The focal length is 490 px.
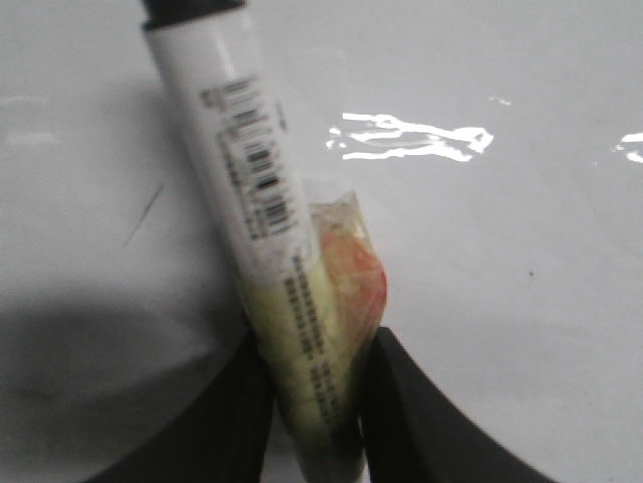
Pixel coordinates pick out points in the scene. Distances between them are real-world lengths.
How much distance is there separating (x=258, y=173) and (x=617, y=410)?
0.116m

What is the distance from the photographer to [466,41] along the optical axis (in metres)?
0.104

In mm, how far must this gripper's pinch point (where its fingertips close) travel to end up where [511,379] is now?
49

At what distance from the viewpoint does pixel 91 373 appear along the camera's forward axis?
117 mm

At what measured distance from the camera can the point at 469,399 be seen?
126 mm

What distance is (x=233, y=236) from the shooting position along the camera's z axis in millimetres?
82

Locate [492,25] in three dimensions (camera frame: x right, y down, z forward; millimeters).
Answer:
(35, -40, 103)

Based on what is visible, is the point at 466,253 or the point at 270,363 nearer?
the point at 270,363

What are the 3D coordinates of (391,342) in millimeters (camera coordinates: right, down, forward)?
(15, 25, 105)

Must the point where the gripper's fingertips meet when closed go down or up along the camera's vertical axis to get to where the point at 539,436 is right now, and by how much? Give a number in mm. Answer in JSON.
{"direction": "down", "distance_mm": 23}

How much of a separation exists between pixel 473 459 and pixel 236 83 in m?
0.062

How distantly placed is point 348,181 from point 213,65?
0.148ft

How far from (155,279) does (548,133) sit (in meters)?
0.093

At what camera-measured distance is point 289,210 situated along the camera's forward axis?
8.2 centimetres

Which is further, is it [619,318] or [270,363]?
[619,318]

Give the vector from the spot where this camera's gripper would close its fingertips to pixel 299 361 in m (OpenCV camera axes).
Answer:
(-0.004, -0.007, -0.024)

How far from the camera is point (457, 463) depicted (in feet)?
0.216

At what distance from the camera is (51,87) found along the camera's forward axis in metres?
0.101

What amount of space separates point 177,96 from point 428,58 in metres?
0.055

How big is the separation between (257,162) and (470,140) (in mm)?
54

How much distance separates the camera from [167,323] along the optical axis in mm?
116

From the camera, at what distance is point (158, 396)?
0.120 meters

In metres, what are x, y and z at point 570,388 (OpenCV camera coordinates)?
(0.063, 0.043, 0.128)

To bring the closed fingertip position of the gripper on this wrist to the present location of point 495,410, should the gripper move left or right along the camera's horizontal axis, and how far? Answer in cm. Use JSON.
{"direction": "right", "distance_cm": 4.5}
